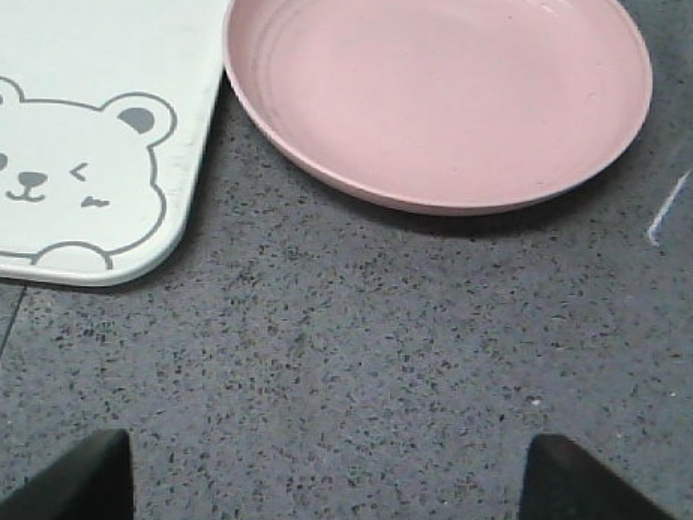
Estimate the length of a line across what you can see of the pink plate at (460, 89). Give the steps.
Actual size ~ 18.6 cm
Opposite edges: (234, 89), (650, 89)
Size in the image = 650 - 234 = 416 px
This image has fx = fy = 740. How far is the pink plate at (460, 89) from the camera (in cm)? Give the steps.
Depth = focal length * actual size / size in the image = 740 * 18.6 / 416 = 33.1 cm
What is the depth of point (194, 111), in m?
0.345
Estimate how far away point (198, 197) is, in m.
0.323
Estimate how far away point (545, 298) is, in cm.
30.7
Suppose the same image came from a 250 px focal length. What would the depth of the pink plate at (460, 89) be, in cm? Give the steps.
Depth = focal length * actual size / size in the image = 250 * 18.6 / 416 = 11.2 cm
